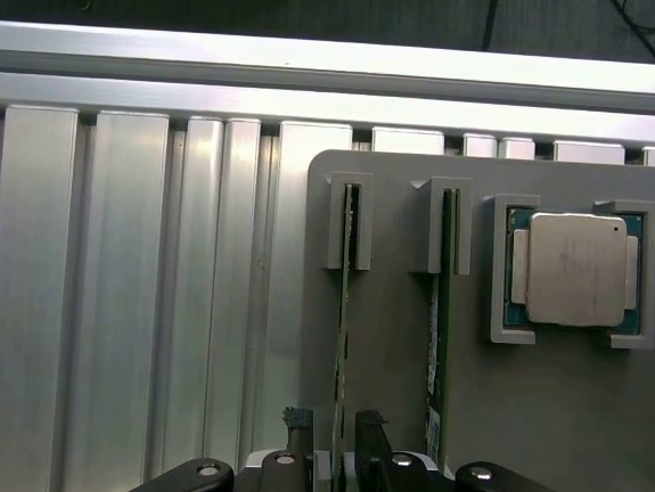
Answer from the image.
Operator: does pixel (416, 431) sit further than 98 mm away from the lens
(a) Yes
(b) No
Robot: (a)
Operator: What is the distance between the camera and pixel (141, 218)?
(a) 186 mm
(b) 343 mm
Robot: (a)
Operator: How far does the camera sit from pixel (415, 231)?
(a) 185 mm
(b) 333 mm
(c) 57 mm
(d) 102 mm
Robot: (a)
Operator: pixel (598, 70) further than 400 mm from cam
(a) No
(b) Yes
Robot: (a)
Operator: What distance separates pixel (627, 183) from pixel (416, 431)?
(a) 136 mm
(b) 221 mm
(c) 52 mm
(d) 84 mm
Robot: (a)
